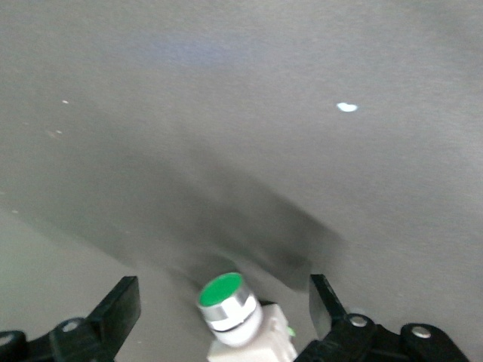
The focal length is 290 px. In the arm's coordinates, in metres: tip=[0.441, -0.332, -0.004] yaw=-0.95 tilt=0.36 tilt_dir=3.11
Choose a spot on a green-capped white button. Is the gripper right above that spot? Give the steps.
Green-capped white button: pixel (227, 298)
Going straight down, the gripper lands at: (225, 294)
Error right in the image ~ 0.007 m
Error up in the image ~ 0.016 m
Image right, in the arm's axes = (cos(yaw), sin(yaw)) = (cos(-0.95), sin(-0.95)) = (0.582, -0.813)
Image up, in the arm's axes = (-sin(yaw), cos(yaw)) = (0.813, 0.582)
Move = error right * image right + error up * image up = 0.007 * (0.582, -0.813) + 0.016 * (0.813, 0.582) = (0.017, 0.004) m
New position = tip + move = (0.441, -0.332) + (0.017, 0.004) = (0.458, -0.328) m
Distance to move = sqrt(0.017**2 + 0.004**2) = 0.017 m
Lined up (within 0.02 m)? 0.017 < 0.02, so yes
